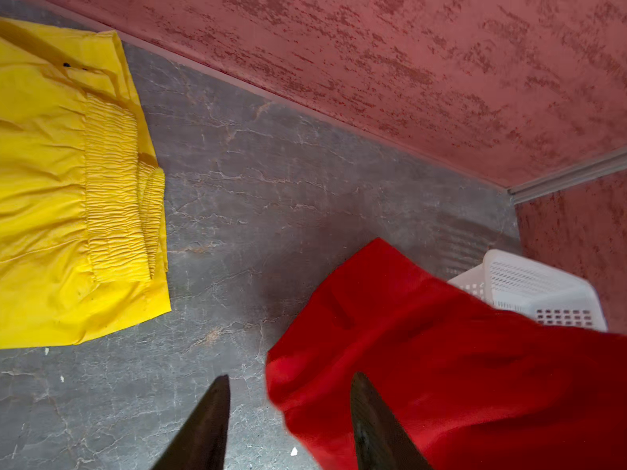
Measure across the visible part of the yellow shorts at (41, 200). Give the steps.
Actual size: about 33.7 cm
Endpoints: (41, 25), (41, 345)
Apparent size = 345 - 25 = 320 px
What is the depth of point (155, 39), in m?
0.391
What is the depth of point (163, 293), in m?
0.288
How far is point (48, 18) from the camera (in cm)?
33.3
